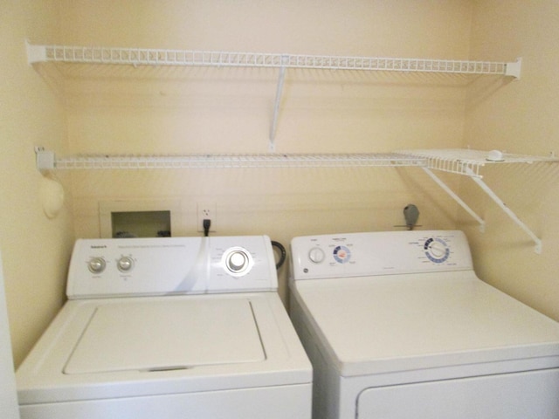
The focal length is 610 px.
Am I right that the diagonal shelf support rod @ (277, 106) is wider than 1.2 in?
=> no
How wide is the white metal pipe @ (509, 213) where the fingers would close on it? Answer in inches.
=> about 0.7 in
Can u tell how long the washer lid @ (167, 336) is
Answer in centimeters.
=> about 49.6 cm
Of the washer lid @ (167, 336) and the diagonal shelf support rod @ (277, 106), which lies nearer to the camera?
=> the washer lid
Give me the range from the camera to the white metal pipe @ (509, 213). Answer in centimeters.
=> about 185.8 cm
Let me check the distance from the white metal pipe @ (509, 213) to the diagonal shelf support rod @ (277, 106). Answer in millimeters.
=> about 799 mm
